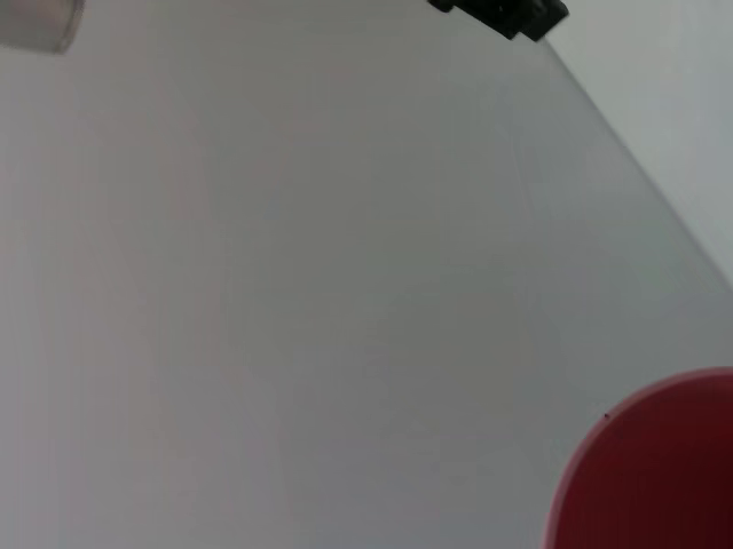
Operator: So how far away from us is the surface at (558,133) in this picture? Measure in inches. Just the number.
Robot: 22.2
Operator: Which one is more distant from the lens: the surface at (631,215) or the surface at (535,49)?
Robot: surface at (535,49)
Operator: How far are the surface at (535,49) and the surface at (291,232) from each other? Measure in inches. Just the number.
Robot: 10.5
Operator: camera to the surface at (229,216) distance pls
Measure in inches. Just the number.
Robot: 21.6
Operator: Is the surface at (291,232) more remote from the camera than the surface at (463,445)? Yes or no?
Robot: Yes.
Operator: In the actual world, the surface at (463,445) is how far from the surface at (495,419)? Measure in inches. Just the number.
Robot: 1.1
